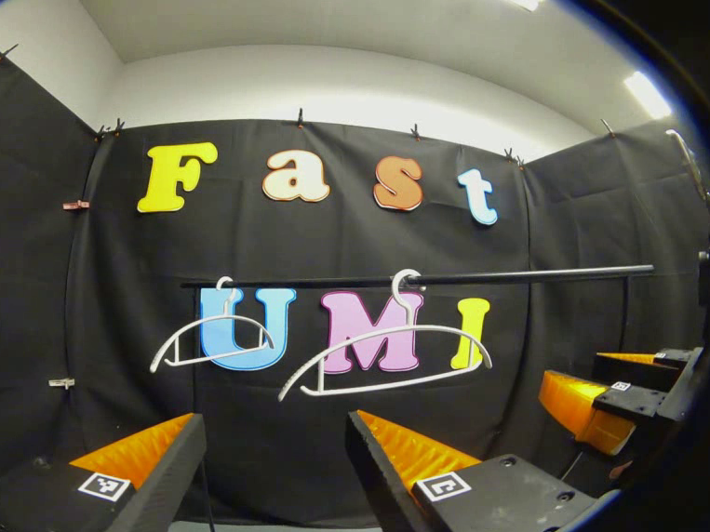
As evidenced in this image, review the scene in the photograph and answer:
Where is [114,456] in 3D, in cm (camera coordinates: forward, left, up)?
(6.0, 8.2, -8.2)

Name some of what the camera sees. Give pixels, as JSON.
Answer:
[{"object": "thin black metal rail", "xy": [425, 280]}]

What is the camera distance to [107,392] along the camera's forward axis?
0.700 m

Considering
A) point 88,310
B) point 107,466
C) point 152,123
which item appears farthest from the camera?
point 152,123

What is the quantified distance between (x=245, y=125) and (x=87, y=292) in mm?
965

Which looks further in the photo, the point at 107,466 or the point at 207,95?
the point at 207,95

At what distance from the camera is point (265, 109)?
1129mm

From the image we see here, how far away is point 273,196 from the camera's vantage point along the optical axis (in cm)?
98.7

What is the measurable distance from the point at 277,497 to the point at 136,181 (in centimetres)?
152.9

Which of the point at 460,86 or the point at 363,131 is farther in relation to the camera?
the point at 460,86

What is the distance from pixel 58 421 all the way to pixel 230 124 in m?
1.492

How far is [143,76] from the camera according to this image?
100.5 cm

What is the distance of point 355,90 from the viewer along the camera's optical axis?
1.260m

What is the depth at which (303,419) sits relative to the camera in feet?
2.822

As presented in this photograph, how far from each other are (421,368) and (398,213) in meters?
0.635

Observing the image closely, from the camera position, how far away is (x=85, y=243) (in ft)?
2.434

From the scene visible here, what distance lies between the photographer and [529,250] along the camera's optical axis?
119.9 centimetres

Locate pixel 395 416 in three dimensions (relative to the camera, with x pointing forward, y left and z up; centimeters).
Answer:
(93.5, -17.6, -59.4)
